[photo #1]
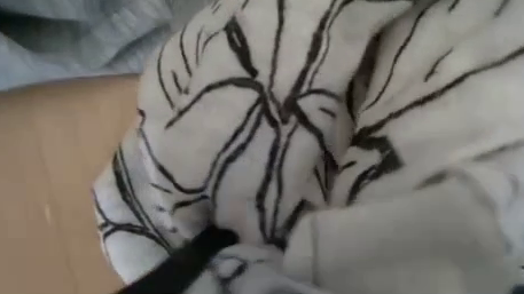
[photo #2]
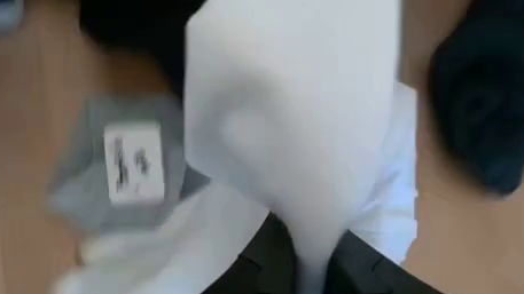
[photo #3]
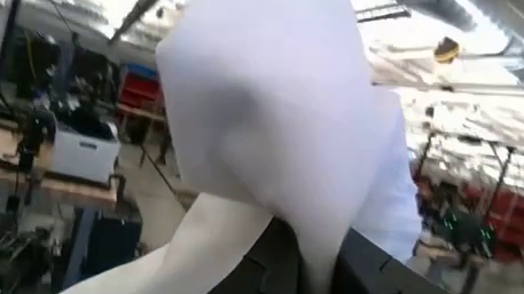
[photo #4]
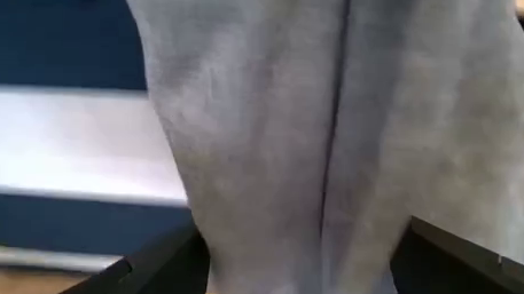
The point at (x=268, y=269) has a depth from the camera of 10.9 cm.
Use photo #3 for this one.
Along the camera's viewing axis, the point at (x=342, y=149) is 9.4 cm out.
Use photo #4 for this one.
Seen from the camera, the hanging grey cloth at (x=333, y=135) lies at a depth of 10.1 cm.
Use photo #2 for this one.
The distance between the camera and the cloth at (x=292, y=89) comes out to 9.3 cm.
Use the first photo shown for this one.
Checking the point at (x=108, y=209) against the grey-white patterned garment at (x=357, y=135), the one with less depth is the grey-white patterned garment at (x=357, y=135).
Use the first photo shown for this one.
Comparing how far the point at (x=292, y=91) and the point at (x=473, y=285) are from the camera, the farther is the point at (x=292, y=91).
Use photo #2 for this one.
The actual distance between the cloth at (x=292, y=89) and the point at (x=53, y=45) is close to 30.2 cm.
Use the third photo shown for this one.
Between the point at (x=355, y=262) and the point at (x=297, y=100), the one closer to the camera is the point at (x=355, y=262).
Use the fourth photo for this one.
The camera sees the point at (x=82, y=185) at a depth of 19.0 cm.
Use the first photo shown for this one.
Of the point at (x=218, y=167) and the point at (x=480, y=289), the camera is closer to the point at (x=480, y=289).
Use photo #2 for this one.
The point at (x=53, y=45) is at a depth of 32.1 cm.
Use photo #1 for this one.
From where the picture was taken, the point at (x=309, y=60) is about 8.0 cm away.
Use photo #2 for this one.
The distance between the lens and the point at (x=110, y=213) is 27.9 cm.
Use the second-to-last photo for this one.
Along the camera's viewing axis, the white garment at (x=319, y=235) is 8.4 cm out.
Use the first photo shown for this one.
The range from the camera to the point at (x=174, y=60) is 9.9 cm.
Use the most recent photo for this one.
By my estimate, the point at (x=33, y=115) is 15.3 cm from the camera.
